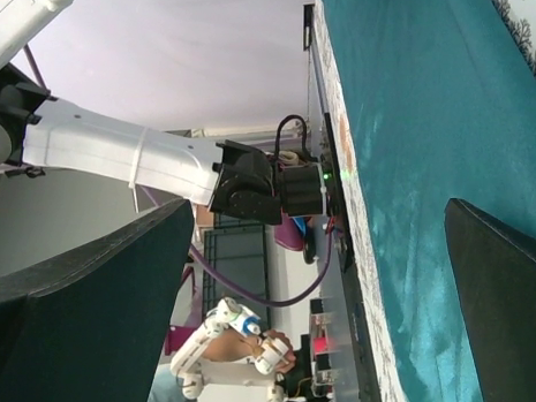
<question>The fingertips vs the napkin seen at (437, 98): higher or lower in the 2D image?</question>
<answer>lower</answer>
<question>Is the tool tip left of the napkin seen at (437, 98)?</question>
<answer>yes</answer>
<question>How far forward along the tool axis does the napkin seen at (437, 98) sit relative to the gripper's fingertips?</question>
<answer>5.9 centimetres</answer>
